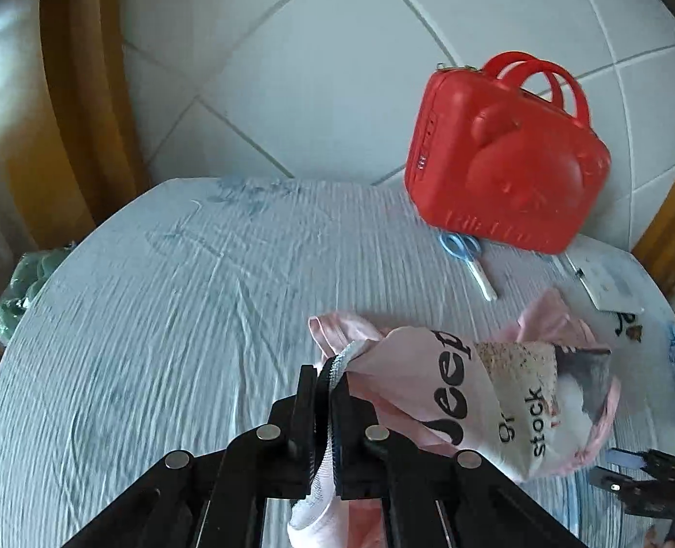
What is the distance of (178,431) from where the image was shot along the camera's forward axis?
208 mm

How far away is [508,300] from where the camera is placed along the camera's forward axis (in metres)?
0.358

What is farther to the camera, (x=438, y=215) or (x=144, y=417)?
(x=438, y=215)

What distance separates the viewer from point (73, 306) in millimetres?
262

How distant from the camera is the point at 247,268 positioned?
34.0cm

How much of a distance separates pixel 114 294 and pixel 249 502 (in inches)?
13.72

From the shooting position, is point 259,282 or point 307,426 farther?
point 259,282

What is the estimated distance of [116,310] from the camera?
276 millimetres

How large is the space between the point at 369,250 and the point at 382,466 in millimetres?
327

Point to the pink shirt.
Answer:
[487, 393]

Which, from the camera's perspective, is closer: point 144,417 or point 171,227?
point 144,417

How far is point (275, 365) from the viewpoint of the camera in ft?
0.868

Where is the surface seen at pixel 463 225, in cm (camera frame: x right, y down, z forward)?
(18.2, -7.1, 40.2)

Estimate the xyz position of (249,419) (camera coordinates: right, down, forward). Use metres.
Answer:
(-0.075, 0.125, 0.226)

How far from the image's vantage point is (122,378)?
0.745 ft

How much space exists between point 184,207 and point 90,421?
12.91 inches

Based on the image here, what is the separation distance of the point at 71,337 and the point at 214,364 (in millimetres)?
192

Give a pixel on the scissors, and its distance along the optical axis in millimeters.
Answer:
(469, 259), 391 millimeters

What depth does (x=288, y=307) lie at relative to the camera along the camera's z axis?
0.310 meters

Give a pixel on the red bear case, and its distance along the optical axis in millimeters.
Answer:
(507, 161), 313 millimeters

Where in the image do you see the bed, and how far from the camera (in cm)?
(148,345), 25.8 cm
